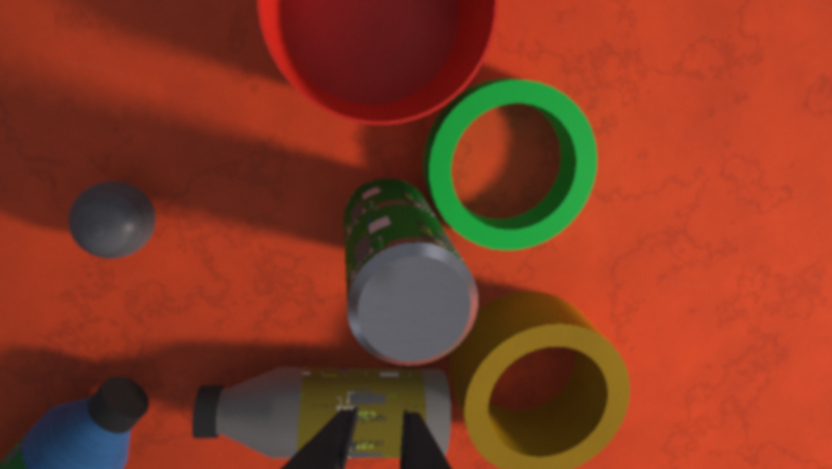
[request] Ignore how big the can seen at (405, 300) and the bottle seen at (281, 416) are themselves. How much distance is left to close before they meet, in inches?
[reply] 2.7 in.
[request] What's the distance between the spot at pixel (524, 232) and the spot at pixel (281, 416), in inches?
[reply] 7.0 in.
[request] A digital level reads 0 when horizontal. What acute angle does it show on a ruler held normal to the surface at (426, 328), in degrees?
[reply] 90 degrees.
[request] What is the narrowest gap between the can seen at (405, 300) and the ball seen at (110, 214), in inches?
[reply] 4.1 in.
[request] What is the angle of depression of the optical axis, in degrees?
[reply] 71 degrees.
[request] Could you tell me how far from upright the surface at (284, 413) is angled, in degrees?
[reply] 57 degrees.
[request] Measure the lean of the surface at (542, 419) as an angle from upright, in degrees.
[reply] 0 degrees.
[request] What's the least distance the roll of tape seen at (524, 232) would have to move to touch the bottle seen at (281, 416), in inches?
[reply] 3.4 in.
